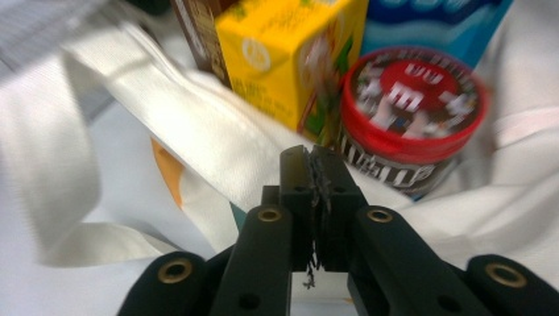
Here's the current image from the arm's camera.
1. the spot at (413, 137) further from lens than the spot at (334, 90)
nope
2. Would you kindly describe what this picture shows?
A black gripper points toward a white fabric bag or cloth with strap-like bands, with a yellow box, a round tub with a red-rimmed lid and a blue package at the top.
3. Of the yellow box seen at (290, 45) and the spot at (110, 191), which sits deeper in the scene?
spot at (110, 191)
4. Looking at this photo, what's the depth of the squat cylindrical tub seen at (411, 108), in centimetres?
12.8
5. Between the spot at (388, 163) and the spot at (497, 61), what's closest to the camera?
spot at (388, 163)
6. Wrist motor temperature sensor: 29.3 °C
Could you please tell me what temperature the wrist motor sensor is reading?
29.3 °C
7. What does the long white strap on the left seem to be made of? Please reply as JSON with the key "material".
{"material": "fabric"}
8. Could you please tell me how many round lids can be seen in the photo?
There is one round lid in view.
